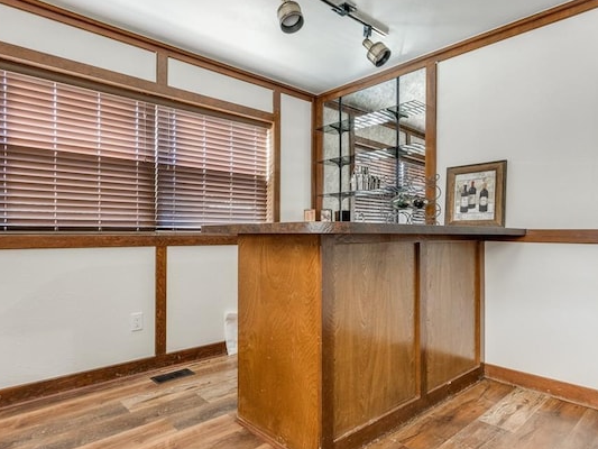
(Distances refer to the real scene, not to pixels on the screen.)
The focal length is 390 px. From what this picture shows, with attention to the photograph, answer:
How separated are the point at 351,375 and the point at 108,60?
2.56 m

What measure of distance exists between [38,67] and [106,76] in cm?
39

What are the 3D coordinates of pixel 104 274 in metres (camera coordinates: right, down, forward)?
(-1.34, 0.34, 2.66)

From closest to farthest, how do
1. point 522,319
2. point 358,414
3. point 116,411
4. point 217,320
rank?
1. point 358,414
2. point 116,411
3. point 522,319
4. point 217,320

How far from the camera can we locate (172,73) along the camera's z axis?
2.99 m

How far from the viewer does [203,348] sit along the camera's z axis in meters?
3.13

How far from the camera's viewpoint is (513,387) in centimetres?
261

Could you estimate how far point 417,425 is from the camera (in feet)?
6.80

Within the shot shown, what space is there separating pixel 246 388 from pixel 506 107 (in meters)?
2.49

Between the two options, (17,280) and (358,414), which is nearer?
(358,414)

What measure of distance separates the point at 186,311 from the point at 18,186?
1.42 m

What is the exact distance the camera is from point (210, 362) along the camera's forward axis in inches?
121

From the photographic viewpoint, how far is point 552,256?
8.25 feet

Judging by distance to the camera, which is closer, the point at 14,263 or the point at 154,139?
the point at 14,263

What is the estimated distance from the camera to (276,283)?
1865 mm

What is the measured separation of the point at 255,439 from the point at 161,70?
2575 mm

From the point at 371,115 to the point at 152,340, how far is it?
104 inches

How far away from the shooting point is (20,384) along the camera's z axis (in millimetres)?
2316

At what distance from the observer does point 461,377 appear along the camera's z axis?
2.54 m

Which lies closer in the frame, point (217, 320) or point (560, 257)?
point (560, 257)

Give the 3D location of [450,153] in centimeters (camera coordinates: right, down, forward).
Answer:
(116, -54, 302)

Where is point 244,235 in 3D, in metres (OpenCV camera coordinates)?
(-0.29, 0.06, 2.02)

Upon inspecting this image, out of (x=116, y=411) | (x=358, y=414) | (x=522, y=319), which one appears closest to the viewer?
(x=358, y=414)
